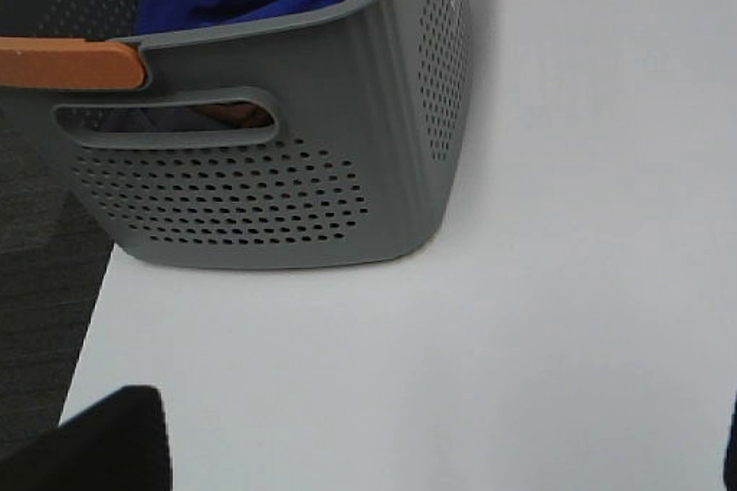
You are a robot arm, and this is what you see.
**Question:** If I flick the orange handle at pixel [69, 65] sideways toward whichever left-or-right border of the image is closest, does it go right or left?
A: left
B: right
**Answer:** A

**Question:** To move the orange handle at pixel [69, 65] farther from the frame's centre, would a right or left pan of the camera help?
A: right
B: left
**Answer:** A

